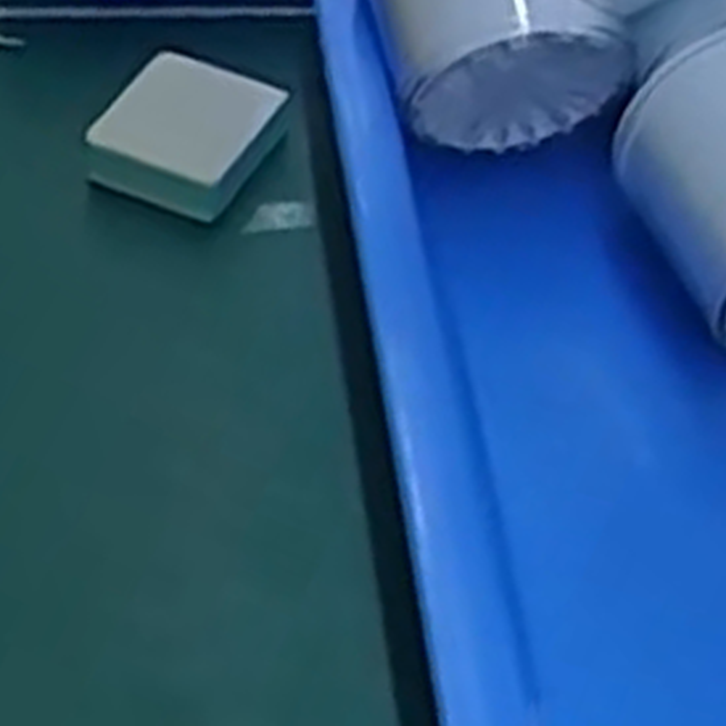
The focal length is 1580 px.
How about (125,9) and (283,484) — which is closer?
(283,484)

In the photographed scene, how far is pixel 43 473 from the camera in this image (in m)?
0.35

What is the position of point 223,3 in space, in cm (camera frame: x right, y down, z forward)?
(-3.9, -10.1, 43.8)

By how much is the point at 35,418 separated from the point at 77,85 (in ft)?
0.34

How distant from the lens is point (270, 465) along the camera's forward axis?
0.34 metres

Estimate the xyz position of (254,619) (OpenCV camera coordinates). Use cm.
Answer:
(-2.2, 5.1, 31.7)

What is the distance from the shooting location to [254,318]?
0.38 meters

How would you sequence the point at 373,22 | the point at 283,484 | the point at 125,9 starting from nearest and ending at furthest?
the point at 283,484 < the point at 373,22 < the point at 125,9

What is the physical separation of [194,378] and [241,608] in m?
0.07

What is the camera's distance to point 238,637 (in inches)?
12.35

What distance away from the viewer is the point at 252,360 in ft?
1.20

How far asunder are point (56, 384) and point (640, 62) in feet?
0.51

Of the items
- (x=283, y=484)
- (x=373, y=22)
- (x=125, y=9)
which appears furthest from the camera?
(x=125, y=9)

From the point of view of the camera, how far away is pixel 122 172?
1.263ft

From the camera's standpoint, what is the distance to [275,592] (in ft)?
1.05

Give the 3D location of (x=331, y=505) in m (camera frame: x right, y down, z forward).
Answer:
(-0.007, 0.030, 0.334)

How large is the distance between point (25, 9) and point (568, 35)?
161 mm

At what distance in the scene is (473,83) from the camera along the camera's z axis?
1.252 feet

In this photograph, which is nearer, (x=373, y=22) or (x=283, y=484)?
(x=283, y=484)

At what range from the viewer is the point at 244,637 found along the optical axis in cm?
31.4

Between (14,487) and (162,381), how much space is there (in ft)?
0.14

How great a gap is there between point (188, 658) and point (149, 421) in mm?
66
